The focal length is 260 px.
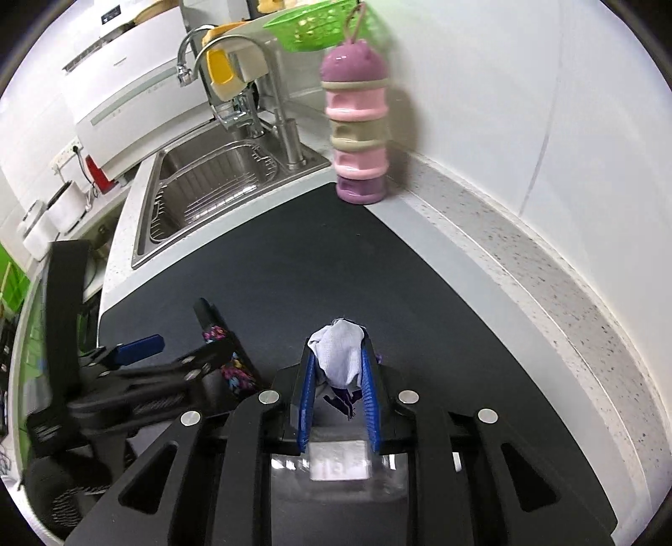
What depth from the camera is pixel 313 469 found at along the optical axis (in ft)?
0.537

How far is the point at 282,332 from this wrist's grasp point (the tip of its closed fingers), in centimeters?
13.0

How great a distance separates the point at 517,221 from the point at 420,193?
0.149 meters

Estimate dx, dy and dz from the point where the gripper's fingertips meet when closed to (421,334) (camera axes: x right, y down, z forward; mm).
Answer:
(76, 8, 97)

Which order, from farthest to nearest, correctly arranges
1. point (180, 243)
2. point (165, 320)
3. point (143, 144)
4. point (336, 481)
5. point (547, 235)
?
point (143, 144) → point (180, 243) → point (165, 320) → point (547, 235) → point (336, 481)

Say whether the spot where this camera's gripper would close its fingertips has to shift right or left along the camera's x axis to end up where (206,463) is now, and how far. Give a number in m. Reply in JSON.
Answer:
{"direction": "left", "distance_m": 0.040}

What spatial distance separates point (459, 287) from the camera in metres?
0.248

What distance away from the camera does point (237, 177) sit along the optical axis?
63.6 centimetres

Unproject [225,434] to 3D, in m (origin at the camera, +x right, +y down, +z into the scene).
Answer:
(-0.035, 0.046, 0.065)

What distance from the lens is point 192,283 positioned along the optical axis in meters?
0.299

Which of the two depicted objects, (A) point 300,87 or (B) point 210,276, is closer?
(B) point 210,276

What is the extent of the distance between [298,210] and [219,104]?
37.05 inches

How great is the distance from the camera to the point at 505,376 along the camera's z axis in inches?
7.39

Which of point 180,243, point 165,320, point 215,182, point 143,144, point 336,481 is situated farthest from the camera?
point 143,144

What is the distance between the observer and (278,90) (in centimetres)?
32.3

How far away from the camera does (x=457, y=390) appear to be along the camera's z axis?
7.51 inches

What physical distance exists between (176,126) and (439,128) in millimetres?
1030

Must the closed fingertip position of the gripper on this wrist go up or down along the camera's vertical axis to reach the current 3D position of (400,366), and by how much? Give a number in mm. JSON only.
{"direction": "down", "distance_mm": 33}

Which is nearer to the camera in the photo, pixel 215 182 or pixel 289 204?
pixel 289 204

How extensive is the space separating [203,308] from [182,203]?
510 millimetres

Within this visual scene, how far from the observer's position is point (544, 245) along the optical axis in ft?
0.625

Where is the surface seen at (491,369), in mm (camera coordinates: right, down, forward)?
(138, 76, 195)

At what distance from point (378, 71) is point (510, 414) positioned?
35.4cm

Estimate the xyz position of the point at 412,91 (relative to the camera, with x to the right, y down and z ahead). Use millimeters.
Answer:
(90, -235, 238)

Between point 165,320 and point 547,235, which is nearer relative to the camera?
point 547,235

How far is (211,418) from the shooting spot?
0.226 feet

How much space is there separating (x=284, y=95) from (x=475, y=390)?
30.25 inches
